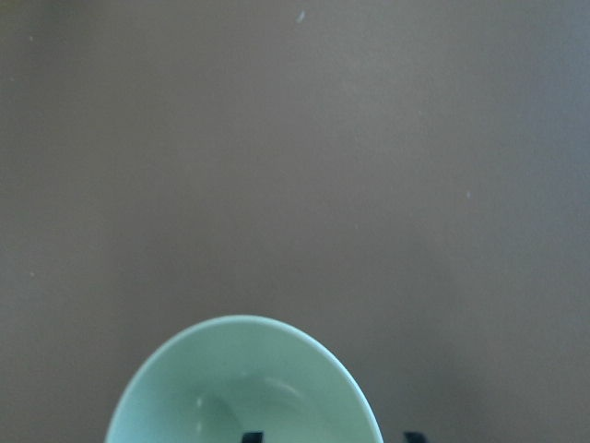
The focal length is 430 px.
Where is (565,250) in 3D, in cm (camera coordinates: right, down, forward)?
(14.5, 1.6, 22.9)

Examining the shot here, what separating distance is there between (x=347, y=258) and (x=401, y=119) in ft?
0.326

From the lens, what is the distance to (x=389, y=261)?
0.818ft

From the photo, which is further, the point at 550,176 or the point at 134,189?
the point at 134,189

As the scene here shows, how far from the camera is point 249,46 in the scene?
33.1 cm

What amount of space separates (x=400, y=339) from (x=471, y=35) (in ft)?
0.678

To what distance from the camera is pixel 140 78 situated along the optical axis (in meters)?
0.344

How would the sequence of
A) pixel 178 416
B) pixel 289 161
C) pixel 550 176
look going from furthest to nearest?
pixel 289 161 > pixel 550 176 > pixel 178 416

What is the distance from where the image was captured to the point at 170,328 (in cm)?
26.7

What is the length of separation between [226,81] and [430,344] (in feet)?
0.765

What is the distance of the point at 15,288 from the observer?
1.000ft

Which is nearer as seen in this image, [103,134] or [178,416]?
[178,416]

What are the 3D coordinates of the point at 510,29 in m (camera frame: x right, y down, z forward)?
(0.142, -0.127, 0.282)

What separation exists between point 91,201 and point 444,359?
26.1 centimetres

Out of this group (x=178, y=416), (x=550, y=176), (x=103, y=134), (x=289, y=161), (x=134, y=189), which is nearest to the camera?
(x=178, y=416)

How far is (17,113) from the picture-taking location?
0.364 metres

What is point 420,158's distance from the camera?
0.875 feet

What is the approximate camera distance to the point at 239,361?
21.7cm

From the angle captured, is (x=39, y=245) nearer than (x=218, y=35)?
Yes

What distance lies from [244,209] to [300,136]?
6.3 cm

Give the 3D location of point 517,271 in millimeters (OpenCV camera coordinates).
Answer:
(120, 28, 231)

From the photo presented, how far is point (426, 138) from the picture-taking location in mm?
270

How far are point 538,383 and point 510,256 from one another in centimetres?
6.6
